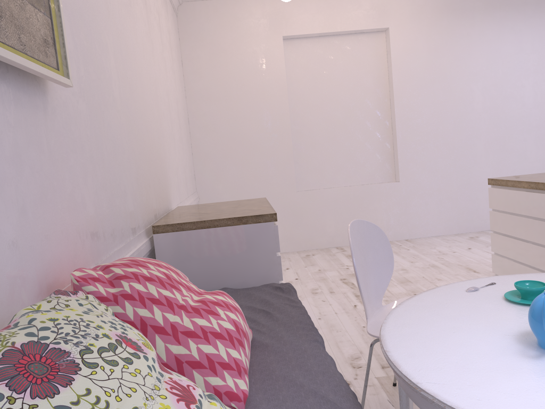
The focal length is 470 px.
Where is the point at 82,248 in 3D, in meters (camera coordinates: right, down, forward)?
(-0.61, 0.14, 1.52)

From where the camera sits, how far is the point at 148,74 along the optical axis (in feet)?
10.1

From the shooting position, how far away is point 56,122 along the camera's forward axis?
1408 millimetres

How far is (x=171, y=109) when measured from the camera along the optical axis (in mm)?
4018

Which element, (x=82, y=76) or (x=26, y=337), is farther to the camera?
(x=82, y=76)

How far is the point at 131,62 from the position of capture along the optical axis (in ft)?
8.46

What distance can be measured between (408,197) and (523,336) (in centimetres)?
455

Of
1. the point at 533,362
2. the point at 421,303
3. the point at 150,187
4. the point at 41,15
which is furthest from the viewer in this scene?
the point at 150,187

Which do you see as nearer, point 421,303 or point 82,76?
point 421,303

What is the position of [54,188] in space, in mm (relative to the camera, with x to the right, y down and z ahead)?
(-620, -45, 1342)

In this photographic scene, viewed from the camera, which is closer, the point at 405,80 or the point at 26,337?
the point at 26,337

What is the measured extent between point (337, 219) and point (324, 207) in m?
0.21

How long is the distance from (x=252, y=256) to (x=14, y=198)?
1.52 metres

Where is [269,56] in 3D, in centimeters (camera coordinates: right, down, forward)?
(-4, -167, 535)

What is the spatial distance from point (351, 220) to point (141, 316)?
180 inches

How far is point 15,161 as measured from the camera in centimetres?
113

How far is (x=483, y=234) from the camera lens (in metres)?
5.55

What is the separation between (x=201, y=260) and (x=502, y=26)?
4893 mm

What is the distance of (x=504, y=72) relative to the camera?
5554 mm

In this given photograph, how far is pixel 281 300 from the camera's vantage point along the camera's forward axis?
7.11ft

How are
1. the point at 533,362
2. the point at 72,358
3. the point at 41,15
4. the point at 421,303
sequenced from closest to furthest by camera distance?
1. the point at 72,358
2. the point at 533,362
3. the point at 41,15
4. the point at 421,303

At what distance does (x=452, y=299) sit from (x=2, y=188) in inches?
51.8

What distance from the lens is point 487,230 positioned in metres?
5.72
